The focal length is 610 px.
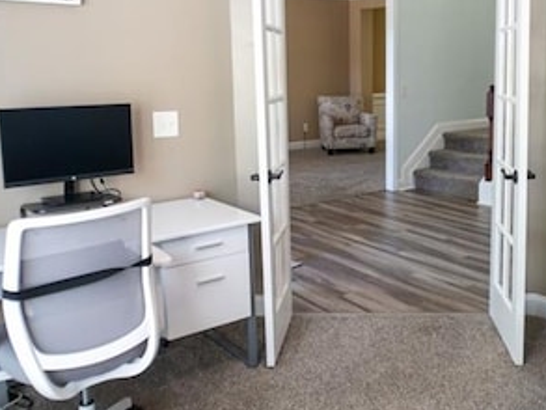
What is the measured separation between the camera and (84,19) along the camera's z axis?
2816 mm

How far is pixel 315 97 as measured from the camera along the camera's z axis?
32.6ft

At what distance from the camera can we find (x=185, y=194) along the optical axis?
127 inches

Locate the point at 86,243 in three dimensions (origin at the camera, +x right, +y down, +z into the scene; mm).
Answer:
(-531, 106, 1906)

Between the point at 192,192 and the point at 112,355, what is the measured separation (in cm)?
134

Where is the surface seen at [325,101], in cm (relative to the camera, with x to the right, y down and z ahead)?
(80, -157, 922)

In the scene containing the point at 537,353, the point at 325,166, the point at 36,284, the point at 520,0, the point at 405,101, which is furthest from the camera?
the point at 325,166

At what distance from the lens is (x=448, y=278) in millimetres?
3912

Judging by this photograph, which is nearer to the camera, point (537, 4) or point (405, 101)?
point (537, 4)

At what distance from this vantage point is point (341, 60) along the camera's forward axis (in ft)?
33.3

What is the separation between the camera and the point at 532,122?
3.04m

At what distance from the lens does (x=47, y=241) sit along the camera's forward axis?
1.84 meters

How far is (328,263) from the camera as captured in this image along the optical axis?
4328 millimetres

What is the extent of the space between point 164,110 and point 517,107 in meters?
1.67

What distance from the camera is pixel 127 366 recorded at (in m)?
2.08

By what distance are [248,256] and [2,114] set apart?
114 centimetres

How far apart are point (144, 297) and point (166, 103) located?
1289 mm

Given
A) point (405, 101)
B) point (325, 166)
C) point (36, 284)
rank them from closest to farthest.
point (36, 284), point (405, 101), point (325, 166)

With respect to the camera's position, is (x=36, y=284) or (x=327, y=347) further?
(x=327, y=347)

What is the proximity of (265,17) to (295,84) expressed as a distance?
23.5 feet

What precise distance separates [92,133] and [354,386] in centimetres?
157

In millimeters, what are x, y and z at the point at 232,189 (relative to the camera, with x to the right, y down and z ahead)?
(-208, -90, 3369)

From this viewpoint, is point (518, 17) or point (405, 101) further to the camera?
point (405, 101)
